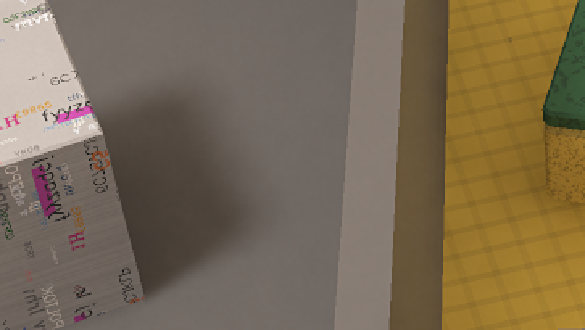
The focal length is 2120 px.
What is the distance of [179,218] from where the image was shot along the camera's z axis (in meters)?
0.618

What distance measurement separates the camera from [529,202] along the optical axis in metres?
0.610

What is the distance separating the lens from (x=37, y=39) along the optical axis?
580mm

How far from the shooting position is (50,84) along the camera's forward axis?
566 millimetres

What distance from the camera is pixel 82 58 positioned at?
67.4 cm

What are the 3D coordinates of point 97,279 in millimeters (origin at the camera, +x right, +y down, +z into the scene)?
(-53, 31, 585)

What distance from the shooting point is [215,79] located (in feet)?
2.163

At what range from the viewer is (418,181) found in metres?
0.516

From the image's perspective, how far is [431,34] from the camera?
0.584m

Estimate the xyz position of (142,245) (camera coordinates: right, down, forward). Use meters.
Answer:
(-0.043, 0.023, 0.612)

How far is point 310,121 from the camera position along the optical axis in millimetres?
641
